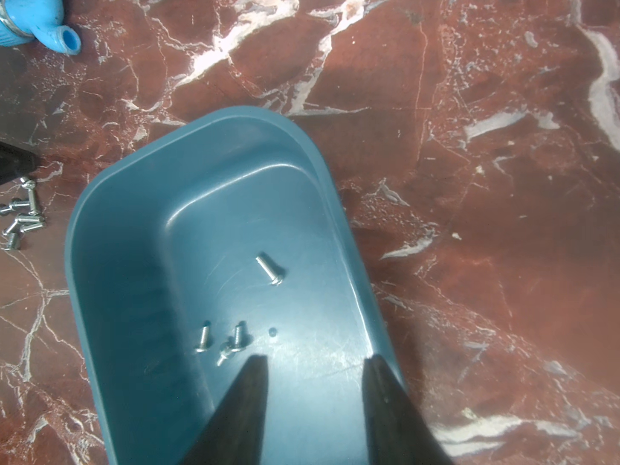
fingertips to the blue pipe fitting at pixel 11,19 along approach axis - 8.4 inches
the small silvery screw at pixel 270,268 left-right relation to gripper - Left
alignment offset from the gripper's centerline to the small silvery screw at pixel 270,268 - 1.3 inches to the left; 1.6 inches down
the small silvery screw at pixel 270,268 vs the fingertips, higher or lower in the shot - Higher
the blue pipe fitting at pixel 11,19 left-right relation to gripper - Left
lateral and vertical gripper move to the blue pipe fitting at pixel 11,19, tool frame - 10.1 inches to the left; 4.3 inches up
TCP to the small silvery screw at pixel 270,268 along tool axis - 4.0 inches
